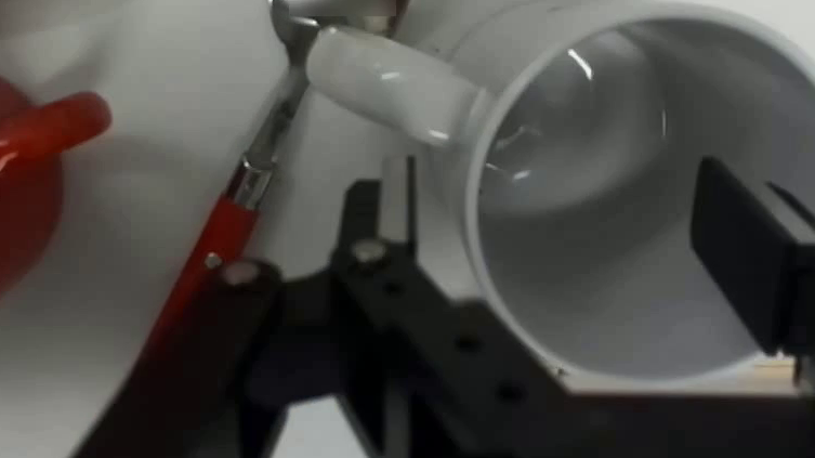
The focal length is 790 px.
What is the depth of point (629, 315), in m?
0.191
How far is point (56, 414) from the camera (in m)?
0.263
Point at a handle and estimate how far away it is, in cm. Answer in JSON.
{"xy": [386, 80], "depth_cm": 17.7}
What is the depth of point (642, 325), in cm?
18.5
